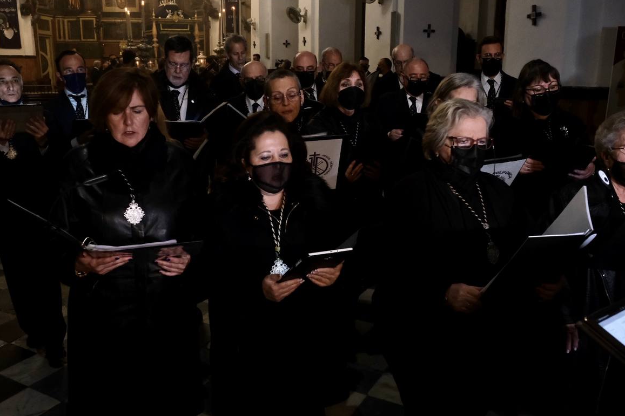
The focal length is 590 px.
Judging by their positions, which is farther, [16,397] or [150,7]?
[150,7]

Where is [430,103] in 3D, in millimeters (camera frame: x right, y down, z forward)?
(796, -706, 4009)

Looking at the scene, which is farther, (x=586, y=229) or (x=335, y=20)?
(x=335, y=20)

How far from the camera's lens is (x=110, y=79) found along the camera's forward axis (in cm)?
261

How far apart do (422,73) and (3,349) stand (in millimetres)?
4096

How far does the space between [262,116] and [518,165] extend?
1.63 m

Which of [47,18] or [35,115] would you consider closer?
[35,115]

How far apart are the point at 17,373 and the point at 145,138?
7.76 ft

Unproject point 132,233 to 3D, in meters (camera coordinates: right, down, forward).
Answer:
(-0.81, 0.11, 2.63)

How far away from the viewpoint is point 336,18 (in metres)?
13.5

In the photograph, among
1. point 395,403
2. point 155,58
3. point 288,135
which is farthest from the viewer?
point 155,58

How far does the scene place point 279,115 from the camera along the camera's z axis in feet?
9.21

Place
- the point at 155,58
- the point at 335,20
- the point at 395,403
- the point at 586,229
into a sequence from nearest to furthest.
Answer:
1. the point at 586,229
2. the point at 395,403
3. the point at 335,20
4. the point at 155,58

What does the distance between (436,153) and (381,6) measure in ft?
28.5

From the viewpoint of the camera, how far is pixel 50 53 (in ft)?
79.4

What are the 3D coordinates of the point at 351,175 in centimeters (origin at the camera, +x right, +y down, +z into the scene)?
(27, -23, 412)

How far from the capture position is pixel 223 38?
23.4 m

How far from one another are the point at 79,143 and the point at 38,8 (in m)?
22.7

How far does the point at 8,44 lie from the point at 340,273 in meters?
20.6

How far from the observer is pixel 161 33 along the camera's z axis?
26.3 metres

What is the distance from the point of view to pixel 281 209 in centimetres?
270

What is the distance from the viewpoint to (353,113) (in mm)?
4547

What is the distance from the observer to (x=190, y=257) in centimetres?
265
